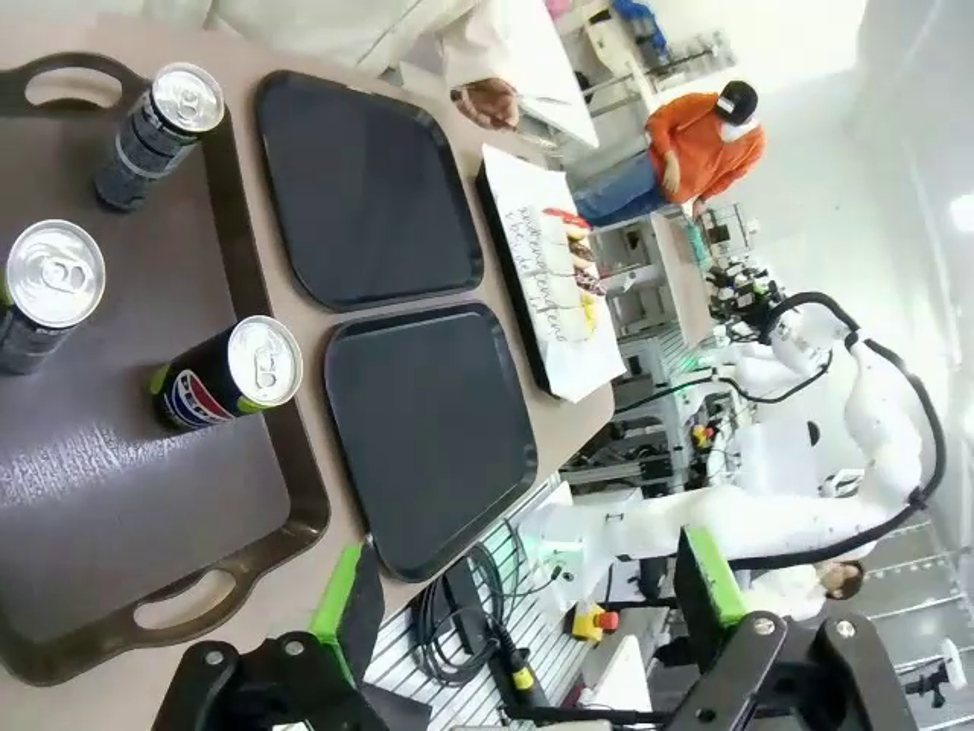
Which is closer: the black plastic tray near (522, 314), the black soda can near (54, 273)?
The black soda can sits closer.

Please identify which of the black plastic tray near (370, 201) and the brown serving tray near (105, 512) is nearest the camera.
The brown serving tray.

